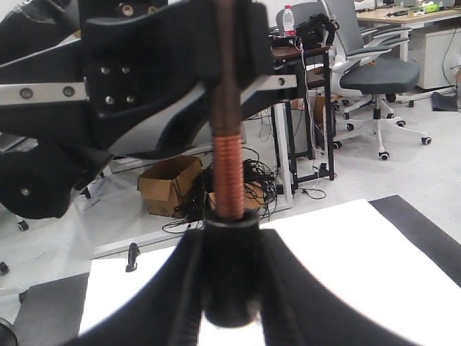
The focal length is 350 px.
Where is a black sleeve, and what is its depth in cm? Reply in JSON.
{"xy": [230, 282], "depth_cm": 10.4}
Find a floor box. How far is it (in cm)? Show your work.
Position in the image: (169, 184)
Edges: (137, 185), (191, 185)
Apparent size = 191 - 137 = 54 px
Actual size: about 32.5 cm
Distance = focal length * actual size / apparent size = 350 * 32.5 / 54 = 210.6 cm
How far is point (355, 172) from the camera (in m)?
2.214
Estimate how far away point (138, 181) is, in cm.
212.2
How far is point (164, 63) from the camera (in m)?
0.118
